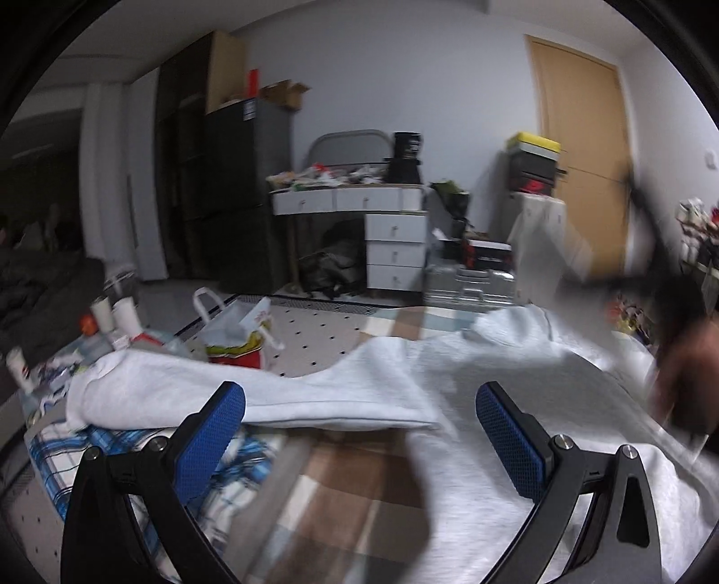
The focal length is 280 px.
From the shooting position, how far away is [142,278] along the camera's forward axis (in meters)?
2.14

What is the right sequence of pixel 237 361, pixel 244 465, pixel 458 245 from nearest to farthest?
pixel 244 465 < pixel 237 361 < pixel 458 245

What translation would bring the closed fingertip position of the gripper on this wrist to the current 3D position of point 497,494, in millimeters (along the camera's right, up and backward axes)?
(105, -110, -25)

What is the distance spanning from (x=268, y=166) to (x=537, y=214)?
1606mm

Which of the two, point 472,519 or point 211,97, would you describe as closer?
point 472,519

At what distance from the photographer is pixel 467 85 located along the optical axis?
4.304 feet

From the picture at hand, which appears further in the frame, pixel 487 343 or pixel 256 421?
pixel 487 343

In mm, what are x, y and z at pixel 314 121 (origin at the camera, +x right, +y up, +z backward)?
(-334, 1343, -1672)

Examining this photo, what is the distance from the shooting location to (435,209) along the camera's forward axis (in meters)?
1.65

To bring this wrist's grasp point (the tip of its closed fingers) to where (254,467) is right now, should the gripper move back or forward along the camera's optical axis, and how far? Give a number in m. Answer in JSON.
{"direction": "forward", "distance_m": 0.066}

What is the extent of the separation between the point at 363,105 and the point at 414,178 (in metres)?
0.75

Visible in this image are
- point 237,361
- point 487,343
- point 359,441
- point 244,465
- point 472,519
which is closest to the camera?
point 472,519

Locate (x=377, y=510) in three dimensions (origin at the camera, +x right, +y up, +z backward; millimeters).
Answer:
(16, -188, -204)

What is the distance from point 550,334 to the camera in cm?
40.1

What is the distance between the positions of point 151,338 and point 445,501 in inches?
33.21

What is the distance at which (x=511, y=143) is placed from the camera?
1.29 meters

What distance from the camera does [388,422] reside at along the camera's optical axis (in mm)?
247

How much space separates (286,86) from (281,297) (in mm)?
1522

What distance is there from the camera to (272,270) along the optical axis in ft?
5.72

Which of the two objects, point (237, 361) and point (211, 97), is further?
point (211, 97)

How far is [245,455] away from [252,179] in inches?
65.25

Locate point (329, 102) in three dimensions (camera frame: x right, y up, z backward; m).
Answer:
(-0.220, 1.467, -1.584)

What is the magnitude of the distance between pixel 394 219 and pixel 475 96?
1115mm

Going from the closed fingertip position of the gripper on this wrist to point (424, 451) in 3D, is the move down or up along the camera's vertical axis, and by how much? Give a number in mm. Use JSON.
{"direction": "down", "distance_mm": 93}

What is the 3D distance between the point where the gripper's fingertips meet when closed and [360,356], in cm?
27.2

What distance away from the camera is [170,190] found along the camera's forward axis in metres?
1.74

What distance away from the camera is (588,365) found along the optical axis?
32.0 cm
